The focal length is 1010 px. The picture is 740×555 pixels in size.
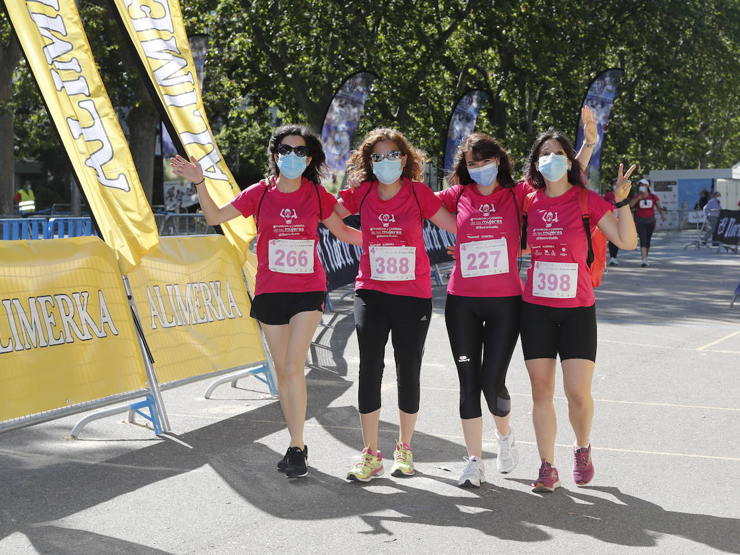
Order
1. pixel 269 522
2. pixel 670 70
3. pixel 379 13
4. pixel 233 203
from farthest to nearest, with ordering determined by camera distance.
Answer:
pixel 670 70 → pixel 379 13 → pixel 233 203 → pixel 269 522

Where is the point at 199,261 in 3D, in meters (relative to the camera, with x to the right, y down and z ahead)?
(-1.34, -0.12, 7.98)

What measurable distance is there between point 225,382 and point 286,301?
2476 millimetres

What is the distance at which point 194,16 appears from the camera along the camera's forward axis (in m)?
28.1

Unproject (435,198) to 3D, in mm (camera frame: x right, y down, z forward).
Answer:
(372, -453, 5767)

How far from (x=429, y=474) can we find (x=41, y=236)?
845 centimetres

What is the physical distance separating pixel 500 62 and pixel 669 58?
7.38 metres

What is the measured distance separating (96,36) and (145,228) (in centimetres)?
1968

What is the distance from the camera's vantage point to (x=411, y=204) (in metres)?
5.74

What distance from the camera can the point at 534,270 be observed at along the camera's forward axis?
541cm

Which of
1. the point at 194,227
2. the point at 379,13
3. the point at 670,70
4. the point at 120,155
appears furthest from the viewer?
the point at 670,70

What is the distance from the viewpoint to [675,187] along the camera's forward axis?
43.5m

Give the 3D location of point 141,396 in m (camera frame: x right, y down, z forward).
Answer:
(-1.56, 0.81, 6.91)

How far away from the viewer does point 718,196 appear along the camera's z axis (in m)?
39.4

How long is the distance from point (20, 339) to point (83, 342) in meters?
0.52

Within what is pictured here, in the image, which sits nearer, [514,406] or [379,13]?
[514,406]

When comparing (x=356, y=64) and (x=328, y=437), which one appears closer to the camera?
(x=328, y=437)

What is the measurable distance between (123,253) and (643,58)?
3196 centimetres

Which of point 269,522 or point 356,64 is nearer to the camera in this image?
point 269,522

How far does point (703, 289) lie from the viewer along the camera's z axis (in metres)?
17.9

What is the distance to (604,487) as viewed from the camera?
18.4 ft

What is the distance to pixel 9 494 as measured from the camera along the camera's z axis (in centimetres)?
559

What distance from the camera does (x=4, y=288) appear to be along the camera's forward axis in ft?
19.8
